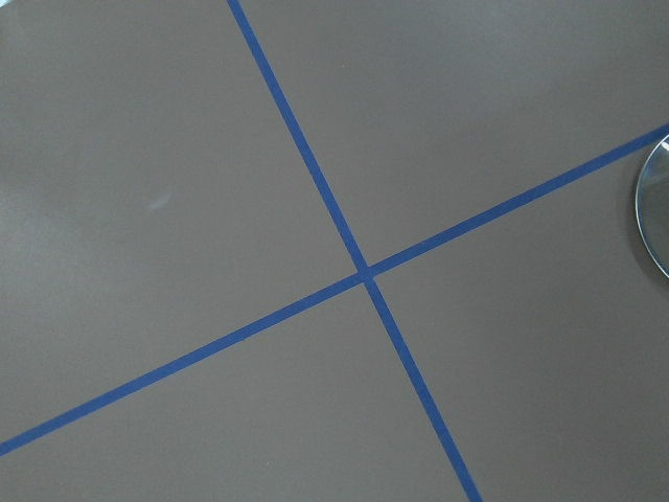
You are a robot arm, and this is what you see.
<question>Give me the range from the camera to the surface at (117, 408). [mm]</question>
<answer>Roughly 433 millimeters.</answer>
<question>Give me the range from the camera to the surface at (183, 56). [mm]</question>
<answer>Roughly 472 millimeters.</answer>
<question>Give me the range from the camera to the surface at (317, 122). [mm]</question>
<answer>Roughly 457 millimeters.</answer>
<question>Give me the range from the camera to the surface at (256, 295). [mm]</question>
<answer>Roughly 439 millimeters.</answer>
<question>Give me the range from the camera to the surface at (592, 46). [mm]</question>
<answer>Roughly 453 millimeters.</answer>
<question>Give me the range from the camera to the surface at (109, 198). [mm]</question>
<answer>Roughly 458 millimeters.</answer>
